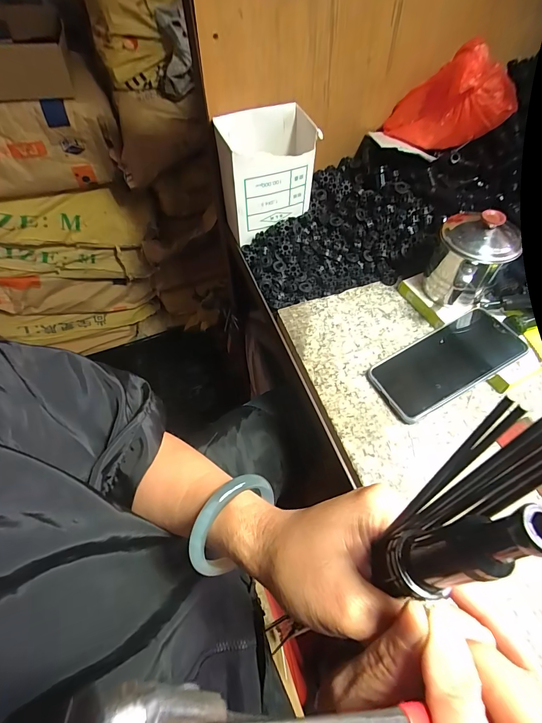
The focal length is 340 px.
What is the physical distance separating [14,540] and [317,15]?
56.4cm

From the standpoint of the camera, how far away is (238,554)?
0.630 feet

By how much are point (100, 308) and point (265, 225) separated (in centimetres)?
91.1

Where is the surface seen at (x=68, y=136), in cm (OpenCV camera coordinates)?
(-44.4, -49.4, 74.3)

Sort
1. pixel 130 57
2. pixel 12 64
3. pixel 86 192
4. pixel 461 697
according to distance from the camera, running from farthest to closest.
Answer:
pixel 86 192 > pixel 130 57 > pixel 12 64 > pixel 461 697

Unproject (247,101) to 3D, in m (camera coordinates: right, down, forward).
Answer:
(-0.032, -0.354, 0.461)

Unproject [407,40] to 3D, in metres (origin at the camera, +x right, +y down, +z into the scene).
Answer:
(0.178, -0.421, 0.444)

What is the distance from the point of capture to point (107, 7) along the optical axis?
2.283 feet

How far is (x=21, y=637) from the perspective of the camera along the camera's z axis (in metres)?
0.161

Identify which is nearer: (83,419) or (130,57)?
(83,419)

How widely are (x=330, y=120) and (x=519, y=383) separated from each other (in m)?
0.448

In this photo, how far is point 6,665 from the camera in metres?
0.153

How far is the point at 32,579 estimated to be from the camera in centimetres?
16.9

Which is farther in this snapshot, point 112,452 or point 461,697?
point 112,452

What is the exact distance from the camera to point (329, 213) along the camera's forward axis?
52.1 centimetres

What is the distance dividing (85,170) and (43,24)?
0.353 meters

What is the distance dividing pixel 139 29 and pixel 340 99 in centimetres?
51.7

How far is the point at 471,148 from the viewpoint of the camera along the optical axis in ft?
1.752

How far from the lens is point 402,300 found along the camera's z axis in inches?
17.68

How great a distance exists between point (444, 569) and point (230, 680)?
1.002ft

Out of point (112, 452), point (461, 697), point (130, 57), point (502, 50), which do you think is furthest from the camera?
point (130, 57)

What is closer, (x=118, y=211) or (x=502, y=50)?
(x=502, y=50)

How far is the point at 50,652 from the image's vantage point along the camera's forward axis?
0.170m
